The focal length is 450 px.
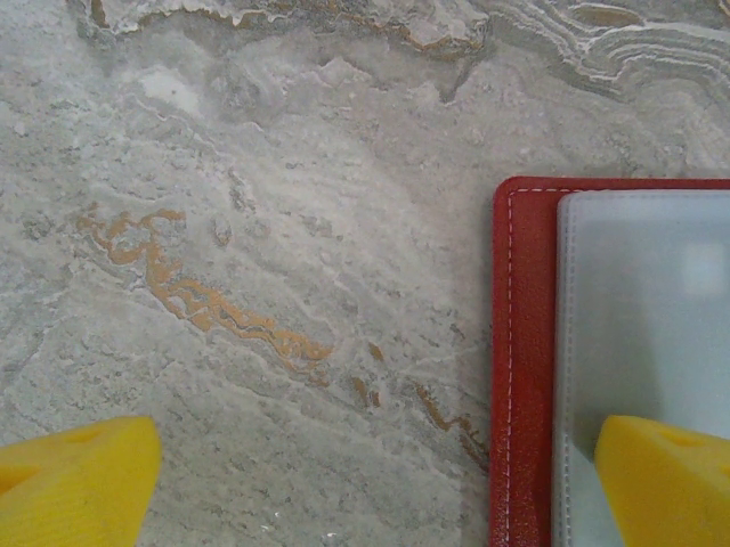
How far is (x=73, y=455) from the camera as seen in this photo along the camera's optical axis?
0.236 feet

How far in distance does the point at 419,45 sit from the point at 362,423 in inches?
3.61

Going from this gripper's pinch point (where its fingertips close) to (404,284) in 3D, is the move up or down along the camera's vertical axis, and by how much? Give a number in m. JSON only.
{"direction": "up", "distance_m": 0.033}

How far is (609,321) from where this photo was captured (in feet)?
0.32

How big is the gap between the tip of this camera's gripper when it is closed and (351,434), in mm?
14

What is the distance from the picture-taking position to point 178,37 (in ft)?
0.37

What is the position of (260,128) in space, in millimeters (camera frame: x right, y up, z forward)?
(-27, 36, 109)

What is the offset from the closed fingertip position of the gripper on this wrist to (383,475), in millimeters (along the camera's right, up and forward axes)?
(2, -12, 11)

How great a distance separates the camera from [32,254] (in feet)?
0.37

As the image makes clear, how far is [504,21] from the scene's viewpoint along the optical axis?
10.7 centimetres

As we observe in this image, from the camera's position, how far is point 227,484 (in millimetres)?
106

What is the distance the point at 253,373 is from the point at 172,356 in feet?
0.07

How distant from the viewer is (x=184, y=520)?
107mm

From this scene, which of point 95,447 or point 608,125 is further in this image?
point 608,125

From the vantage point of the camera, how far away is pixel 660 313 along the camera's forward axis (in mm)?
95

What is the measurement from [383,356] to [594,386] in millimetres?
47

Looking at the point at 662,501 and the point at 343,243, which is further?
the point at 343,243

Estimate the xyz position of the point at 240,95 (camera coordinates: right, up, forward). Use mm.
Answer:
(-32, 44, 110)

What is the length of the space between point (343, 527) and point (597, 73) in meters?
0.12

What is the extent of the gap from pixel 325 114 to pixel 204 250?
44 millimetres

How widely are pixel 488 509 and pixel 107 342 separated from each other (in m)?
0.10

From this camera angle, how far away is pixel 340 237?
10.7 centimetres

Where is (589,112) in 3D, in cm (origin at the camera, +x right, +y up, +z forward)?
(5.2, 3.8, 10.5)

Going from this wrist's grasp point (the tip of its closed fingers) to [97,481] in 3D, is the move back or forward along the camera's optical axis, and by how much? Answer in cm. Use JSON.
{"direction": "back", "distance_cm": 1.8}
